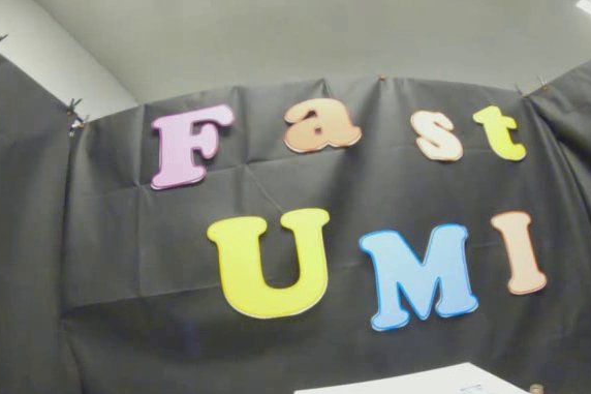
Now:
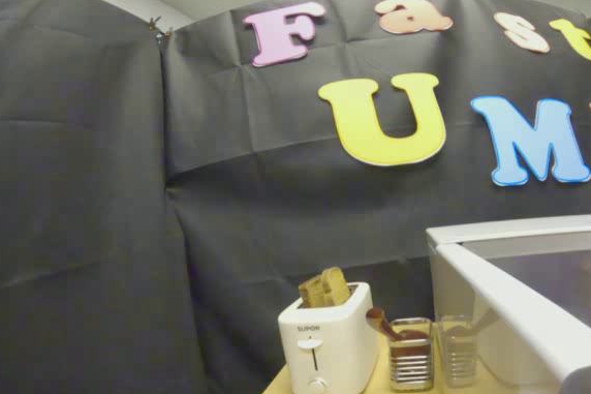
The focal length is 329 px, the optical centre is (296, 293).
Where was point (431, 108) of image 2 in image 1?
[316, 251]
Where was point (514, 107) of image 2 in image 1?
[404, 240]
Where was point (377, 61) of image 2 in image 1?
[272, 190]
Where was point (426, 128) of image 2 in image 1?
[308, 276]
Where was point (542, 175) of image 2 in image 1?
[425, 313]
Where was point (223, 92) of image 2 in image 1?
[119, 218]
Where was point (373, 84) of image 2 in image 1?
[262, 223]
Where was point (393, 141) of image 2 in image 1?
[274, 291]
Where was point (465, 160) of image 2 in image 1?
[346, 306]
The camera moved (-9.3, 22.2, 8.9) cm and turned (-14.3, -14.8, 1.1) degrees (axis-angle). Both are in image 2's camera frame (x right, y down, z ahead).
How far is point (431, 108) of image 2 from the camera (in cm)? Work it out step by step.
In image 1: (316, 251)
Lens distortion: too large to triangulate
Depth by eye ≈ 73.4 cm
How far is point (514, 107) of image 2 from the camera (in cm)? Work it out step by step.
In image 1: (404, 240)
Lens distortion: too large to triangulate
Depth by eye ≈ 66.9 cm
